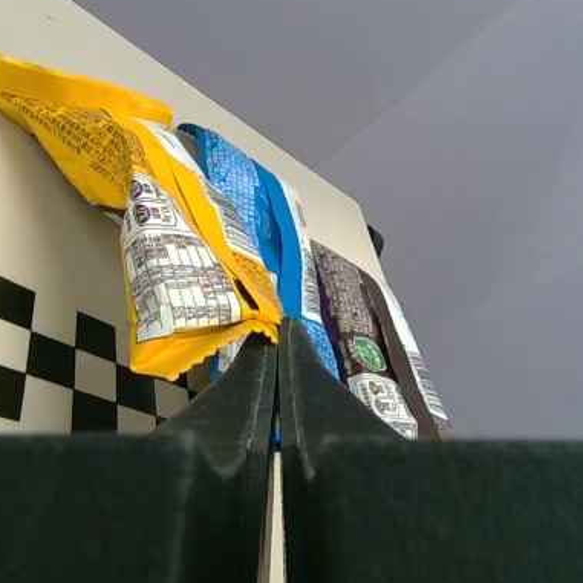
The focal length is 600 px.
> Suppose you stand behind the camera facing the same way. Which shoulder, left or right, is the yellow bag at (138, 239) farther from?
right
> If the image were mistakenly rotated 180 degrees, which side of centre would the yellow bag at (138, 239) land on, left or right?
right
